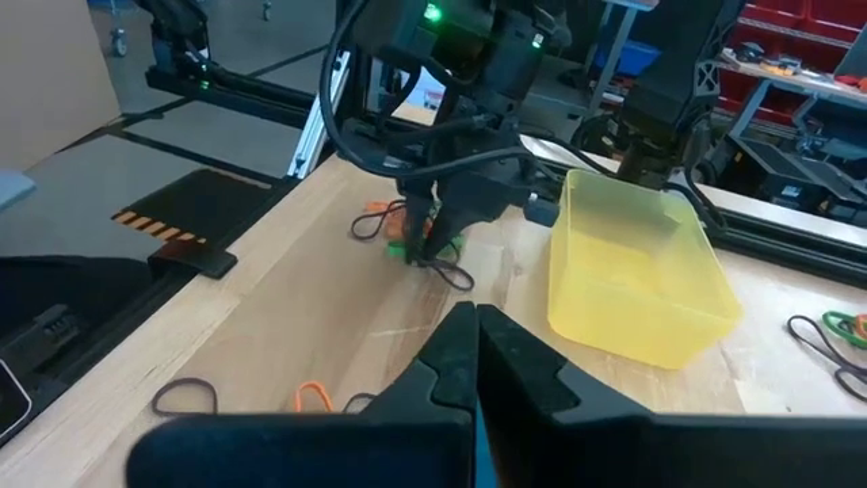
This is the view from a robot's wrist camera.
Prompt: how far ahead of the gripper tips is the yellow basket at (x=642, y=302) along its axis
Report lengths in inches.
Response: 6.9 inches in the pointing direction.

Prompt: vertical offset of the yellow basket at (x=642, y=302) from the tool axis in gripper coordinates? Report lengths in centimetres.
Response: You'd move 8.8 centimetres down.

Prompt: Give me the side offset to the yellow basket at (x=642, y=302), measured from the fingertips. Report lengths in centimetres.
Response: Something like 13.3 centimetres to the right.

